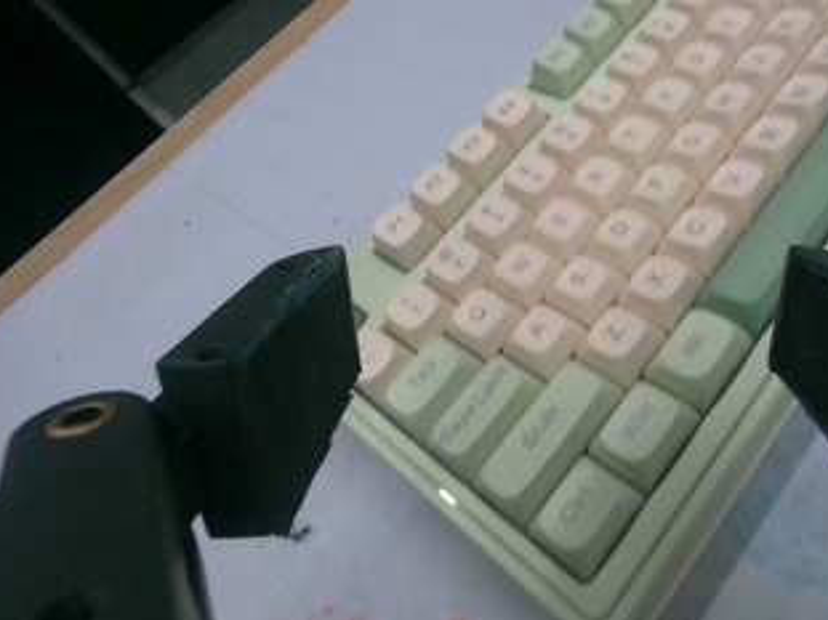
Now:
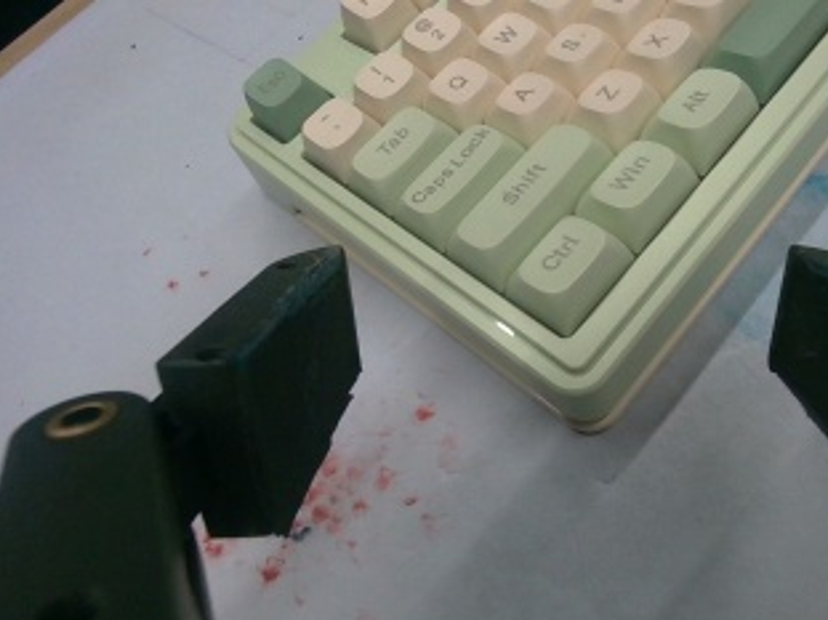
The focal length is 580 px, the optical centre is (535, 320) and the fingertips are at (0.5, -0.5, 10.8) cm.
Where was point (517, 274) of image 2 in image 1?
[538, 523]
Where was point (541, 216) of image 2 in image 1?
[559, 460]
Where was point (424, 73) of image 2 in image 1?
[449, 301]
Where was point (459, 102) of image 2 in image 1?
[479, 334]
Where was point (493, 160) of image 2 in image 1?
[514, 398]
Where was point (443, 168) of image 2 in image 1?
[467, 405]
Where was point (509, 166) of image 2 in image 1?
[528, 405]
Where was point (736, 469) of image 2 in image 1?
out of view
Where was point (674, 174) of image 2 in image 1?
[677, 423]
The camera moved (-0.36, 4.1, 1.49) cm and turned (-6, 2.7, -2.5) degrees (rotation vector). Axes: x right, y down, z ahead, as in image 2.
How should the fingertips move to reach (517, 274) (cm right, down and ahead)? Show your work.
In image 1: (538, 523)
Lens distortion: small
Without the rotation = (538, 523) rotated by (6, -2.7, 2.5) degrees = (504, 457)
Parallax in y = 457 − 274 = 183 px
Pixels from centre = 457 − 320 = 137 px
Depth = (focal length × move down − pixels from centre × move ahead) ÷ parallax = (580 × 4.1 − 137 × 1.49) ÷ 183 = (2378 − 204.13) ÷ 183 = 2173.87 ÷ 183 = 11.9 cm
Right of the camera = (x − centre x) × depth ÷ focal length = (517 − 535) × 11.9 ÷ 580 = -0.4 cm
Down from the camera = (y − centre y) × depth ÷ focal length = (274 − 320) × 11.9 ÷ 580 = -0.9 cm
From the fingertips = (right, down, depth) − fingertips = (-0.4, -0.9, 11.9) − (0.5, -0.5, 10.8) = (-0.9, -0.4, 1.1) cm
Would closing now pinch that exact spot? maybe
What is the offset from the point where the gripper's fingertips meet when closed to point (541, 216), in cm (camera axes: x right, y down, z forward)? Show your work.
In image 1: (559, 460)
Lens distortion: small
Without the rotation = (559, 460) rotated by (6, -2.7, 2.5) degrees = (527, 397)
Parallax in y = 397 − 216 = 181 px
Pixels from centre = 397 − 320 = 77 px
Depth = (focal length × move down − pixels from centre × move ahead) ÷ parallax = (580 × 4.1 − 77 × 1.49) ÷ 181 = (2378 − 114.73) ÷ 181 = 2263.27 ÷ 181 = 12.5 cm
Right of the camera = (x − centre x) × depth ÷ focal length = (541 − 535) × 12.5 ÷ 580 = 0.1 cm
Down from the camera = (y − centre y) × depth ÷ focal length = (216 − 320) × 12.5 ÷ 580 = -2.2 cm
From the fingertips = (right, down, depth) − fingertips = (0.1, -2.2, 12.5) − (0.5, -0.5, 10.8) = (-0.4, -1.7, 1.7) cm
Would closing now pinch that exact spot? no
